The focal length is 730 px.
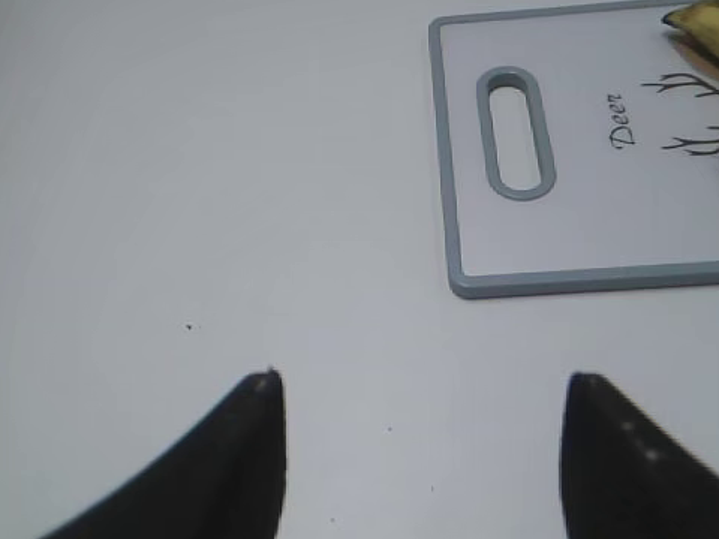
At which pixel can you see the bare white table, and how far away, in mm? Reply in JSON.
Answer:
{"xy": [195, 165], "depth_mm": 475}

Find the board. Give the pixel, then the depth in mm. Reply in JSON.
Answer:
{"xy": [584, 232], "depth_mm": 403}

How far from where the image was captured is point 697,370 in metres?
0.35

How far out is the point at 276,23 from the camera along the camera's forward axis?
544 millimetres

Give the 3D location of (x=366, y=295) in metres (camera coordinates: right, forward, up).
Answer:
(0.004, 0.403, -0.014)

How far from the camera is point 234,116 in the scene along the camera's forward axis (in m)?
0.49

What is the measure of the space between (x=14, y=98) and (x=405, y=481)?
0.39 m

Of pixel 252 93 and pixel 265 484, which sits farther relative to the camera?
pixel 252 93

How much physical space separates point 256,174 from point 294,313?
0.351 ft

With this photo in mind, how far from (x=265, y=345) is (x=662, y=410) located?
0.20m

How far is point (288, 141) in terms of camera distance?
47.5cm

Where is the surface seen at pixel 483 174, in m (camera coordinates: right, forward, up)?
(0.074, 0.436, 0.057)

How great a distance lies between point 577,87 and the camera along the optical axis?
1.527 ft

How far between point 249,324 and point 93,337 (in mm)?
85

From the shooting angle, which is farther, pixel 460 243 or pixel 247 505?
pixel 460 243

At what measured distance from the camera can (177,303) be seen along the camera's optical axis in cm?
41.9

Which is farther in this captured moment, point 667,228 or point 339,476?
point 667,228

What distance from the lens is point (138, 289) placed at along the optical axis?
42.8 centimetres

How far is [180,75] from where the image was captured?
1.723 ft
